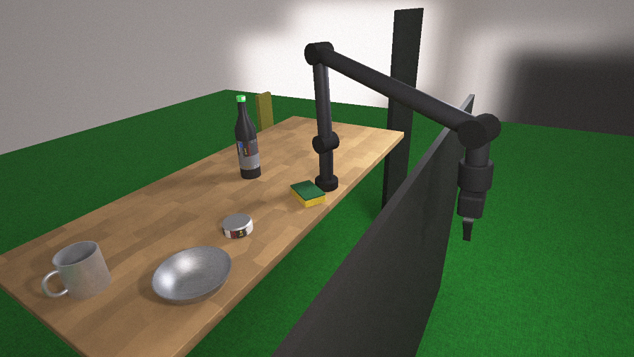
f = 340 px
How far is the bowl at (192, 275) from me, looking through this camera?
The bowl at (192, 275) sits 80.4 centimetres from the camera.
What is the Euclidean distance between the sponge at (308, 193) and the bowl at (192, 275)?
As the crow flies, the sponge at (308, 193) to the bowl at (192, 275) is 42.8 centimetres.
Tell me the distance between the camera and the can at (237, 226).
In this image, the depth of the can at (237, 226) is roughly 92.8 centimetres.
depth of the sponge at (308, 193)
Along the camera's viewing axis, the sponge at (308, 193) is 108.3 centimetres out.
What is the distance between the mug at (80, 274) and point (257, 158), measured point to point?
The straight-line distance between the mug at (80, 274) and point (257, 158) is 65.3 centimetres.
